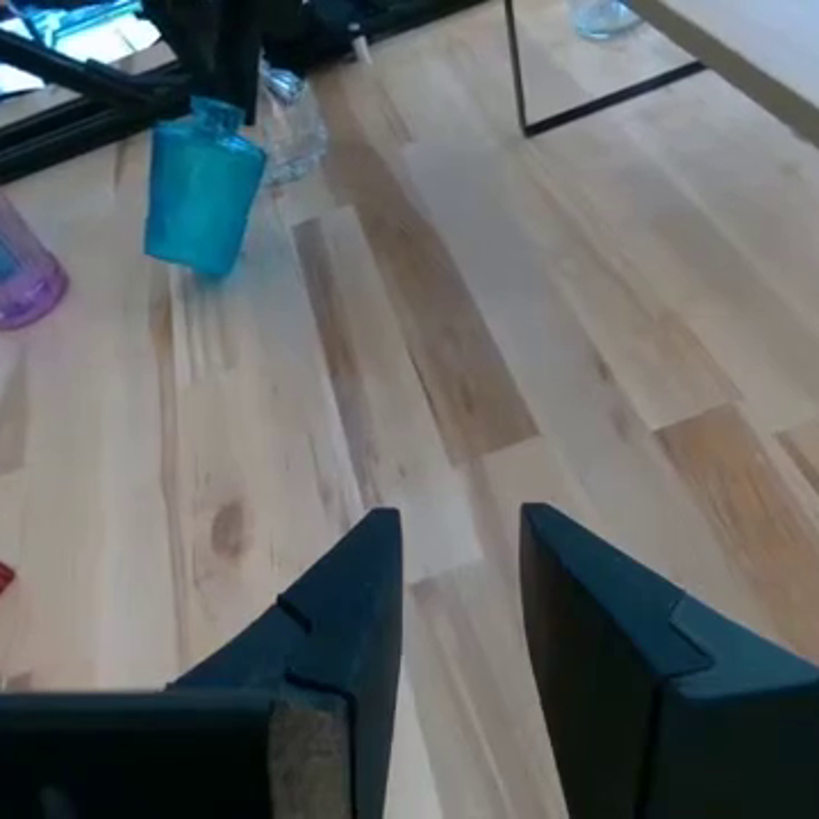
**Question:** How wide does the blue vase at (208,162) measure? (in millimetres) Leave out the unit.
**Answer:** 62

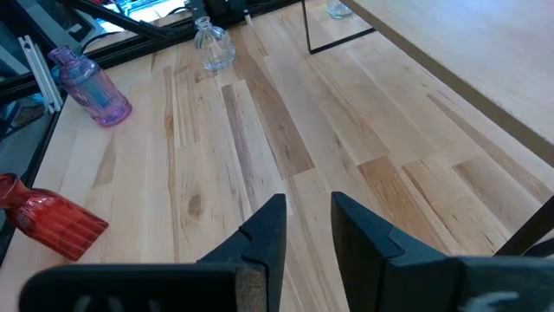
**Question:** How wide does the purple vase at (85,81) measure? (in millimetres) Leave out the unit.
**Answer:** 62

